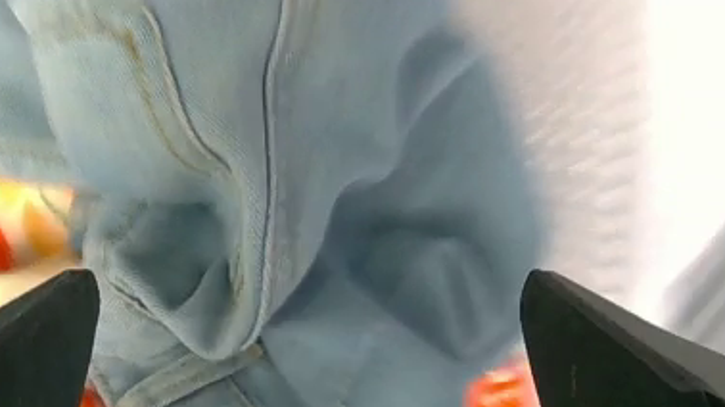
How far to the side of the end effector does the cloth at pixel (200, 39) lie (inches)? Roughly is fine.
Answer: Roughly 1 inch left.
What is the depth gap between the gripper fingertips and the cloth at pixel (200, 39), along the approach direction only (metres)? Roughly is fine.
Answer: 0.08 metres along the approach axis.
